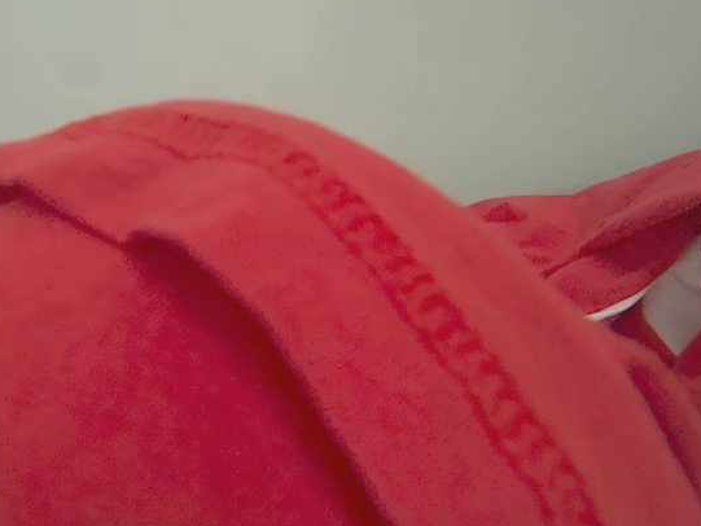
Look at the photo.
Need the farther of pixel (14, 109) and pixel (620, 45) from the camera. Tell me briefly. Answer: Pixel (620, 45) is the farther one.
Which of pixel (498, 25) or pixel (240, 45) is the shorter distance from the camera? Tell me briefly. Answer: Pixel (240, 45), it seems.
How far into the scene is pixel (432, 77), counting from the camera? Report lengths in m. Round it. Tell me briefly. Answer: The depth is 0.66 meters.
camera to pixel (515, 14) distance pls
Report lengths in m. Round it. Tell me briefly. Answer: 0.66 meters.
